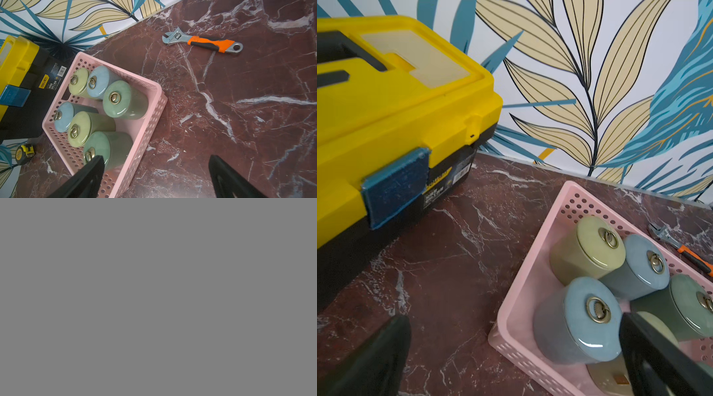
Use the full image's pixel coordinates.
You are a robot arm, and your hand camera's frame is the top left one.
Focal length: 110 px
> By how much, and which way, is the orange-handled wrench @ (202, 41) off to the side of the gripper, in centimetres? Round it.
Right: 11 centimetres.
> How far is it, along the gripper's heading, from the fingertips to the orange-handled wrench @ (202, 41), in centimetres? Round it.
Around 24 centimetres.
